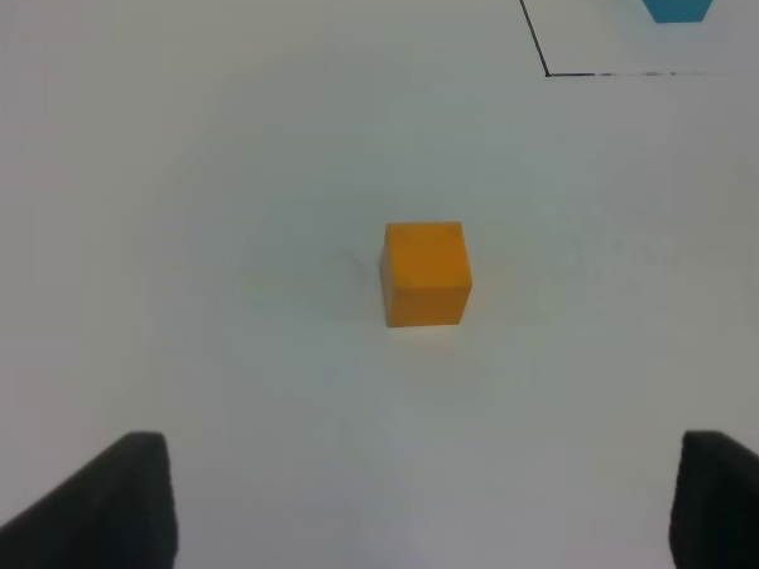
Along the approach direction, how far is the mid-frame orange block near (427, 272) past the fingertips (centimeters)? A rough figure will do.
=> ~23 centimeters
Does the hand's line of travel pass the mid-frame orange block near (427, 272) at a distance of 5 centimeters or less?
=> nope
